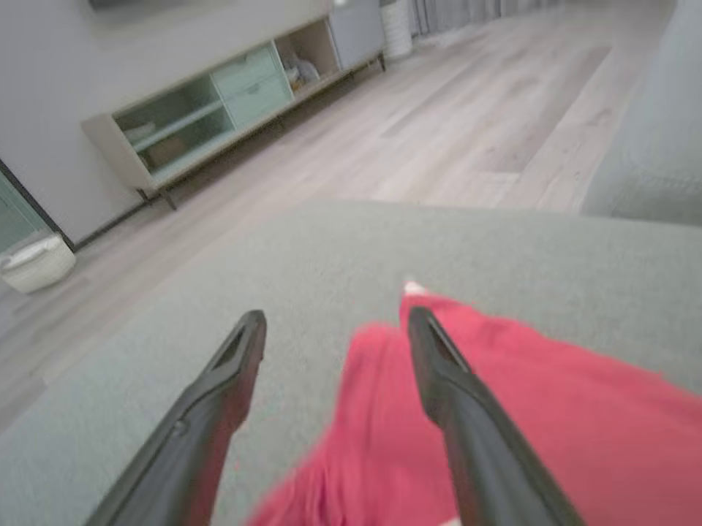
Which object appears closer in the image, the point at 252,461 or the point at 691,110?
the point at 252,461

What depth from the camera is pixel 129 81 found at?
71.89 inches

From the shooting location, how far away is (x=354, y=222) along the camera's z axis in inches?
15.09

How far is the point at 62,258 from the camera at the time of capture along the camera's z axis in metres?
1.590

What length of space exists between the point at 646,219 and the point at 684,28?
51.2 cm

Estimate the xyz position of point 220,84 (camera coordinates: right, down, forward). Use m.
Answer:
(-0.655, -0.893, 1.834)

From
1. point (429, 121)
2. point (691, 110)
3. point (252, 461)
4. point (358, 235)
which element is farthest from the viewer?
point (429, 121)

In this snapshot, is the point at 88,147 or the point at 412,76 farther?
the point at 412,76

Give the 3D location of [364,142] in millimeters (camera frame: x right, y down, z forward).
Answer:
(59, -543, 1691)

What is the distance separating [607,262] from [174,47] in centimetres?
235.5

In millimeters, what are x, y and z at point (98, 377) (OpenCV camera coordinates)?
(-227, 102, 302)

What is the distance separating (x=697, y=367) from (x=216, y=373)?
0.654 feet

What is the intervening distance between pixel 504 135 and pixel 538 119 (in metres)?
0.144

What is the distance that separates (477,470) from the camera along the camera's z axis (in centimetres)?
5.9

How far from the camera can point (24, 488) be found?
0.743ft

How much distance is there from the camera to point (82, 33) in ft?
5.406

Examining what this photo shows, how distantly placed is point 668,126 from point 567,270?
0.969ft

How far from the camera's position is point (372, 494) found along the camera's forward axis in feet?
0.451

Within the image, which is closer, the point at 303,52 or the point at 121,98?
the point at 121,98

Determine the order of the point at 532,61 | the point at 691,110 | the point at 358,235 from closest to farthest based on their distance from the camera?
the point at 358,235 < the point at 691,110 < the point at 532,61

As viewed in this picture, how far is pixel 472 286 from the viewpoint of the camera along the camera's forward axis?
24.3 cm

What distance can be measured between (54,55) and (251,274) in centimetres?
199.3

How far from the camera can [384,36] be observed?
2650 mm
